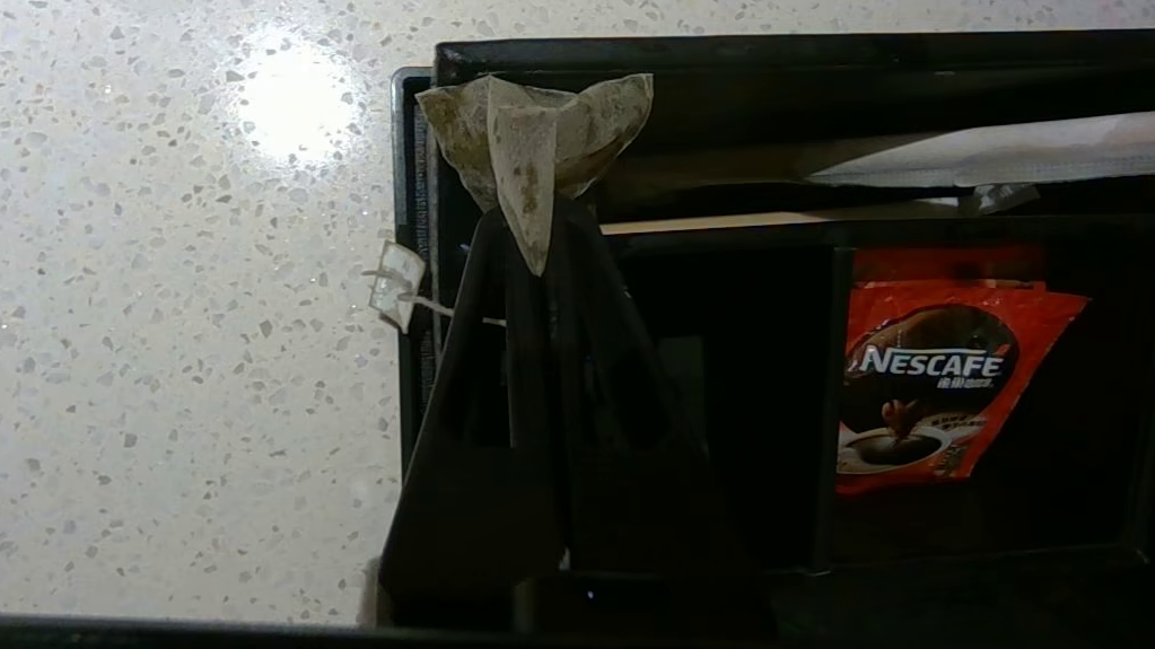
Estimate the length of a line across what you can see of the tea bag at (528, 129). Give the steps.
Physical size ≈ 2.8 cm
Edge pixels: (462, 84), (598, 178)
Apparent size = √((598 - 462)² + (178 - 84)²) = 165 px
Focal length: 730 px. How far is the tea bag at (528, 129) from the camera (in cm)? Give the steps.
Depth = focal length · physical size / apparent size = 730 · 2.8 / 165 = 12.4 cm
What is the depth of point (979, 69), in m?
0.141
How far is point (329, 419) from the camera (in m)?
0.215
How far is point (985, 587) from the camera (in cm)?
16.6
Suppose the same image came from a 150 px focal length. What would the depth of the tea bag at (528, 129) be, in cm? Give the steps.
Depth = focal length · physical size / apparent size = 150 · 2.8 / 165 = 2.5 cm
